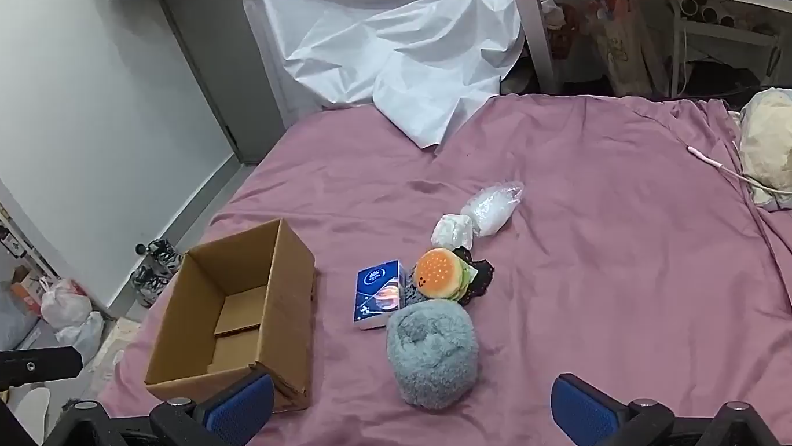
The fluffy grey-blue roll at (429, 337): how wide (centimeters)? 7.5 cm.
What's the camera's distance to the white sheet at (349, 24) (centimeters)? 91.1 cm.
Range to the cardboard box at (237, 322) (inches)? 21.2 in.
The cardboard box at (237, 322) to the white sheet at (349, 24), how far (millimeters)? 763 mm.
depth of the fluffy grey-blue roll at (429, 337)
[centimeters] 36.0 cm.
